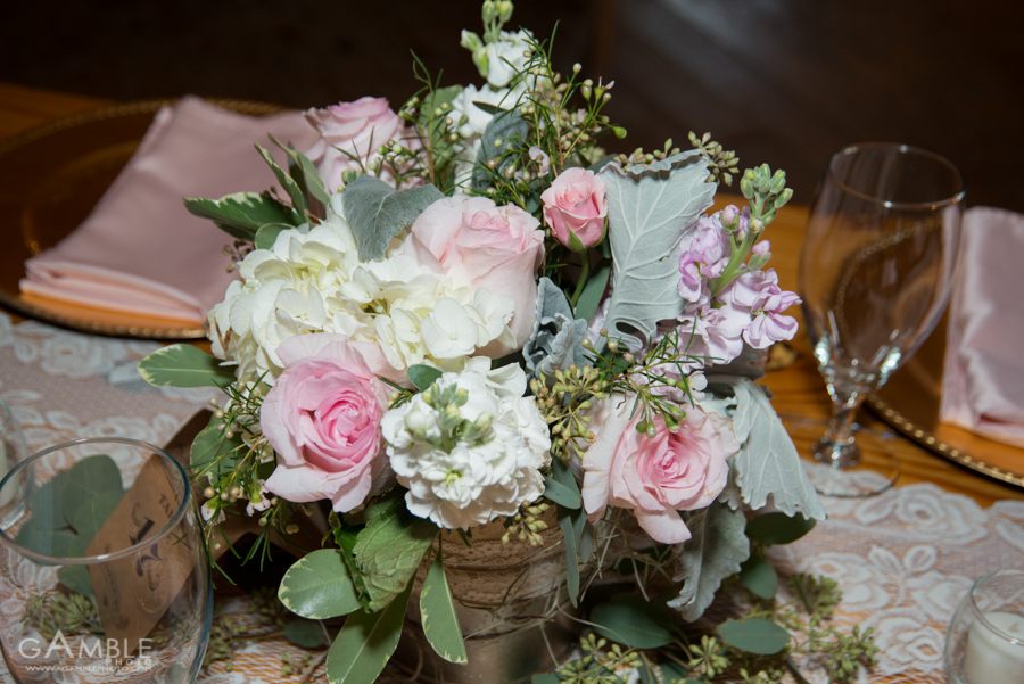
Not the length, the width: how wide is the champagne flute @ (874,286)?
=> Looks like 3.2 inches.
Judging true size rather than image size, which is larger, the white hydrangea @ (349,304) or the pink rose @ (328,420)?
=> Larger one: the white hydrangea.
In the real world, how long is the champagne flute @ (874,286)?
=> Around 7.5 inches, longest side.
Which of the white hydrangea @ (349,304) and the pink napkin @ (157,219) is at the front, depth-wise?
=> Going with the white hydrangea.
Kindly provide the distance between the champagne flute @ (874,286) and the pink rose @ (328,420).
=> The distance is about 13.5 inches.
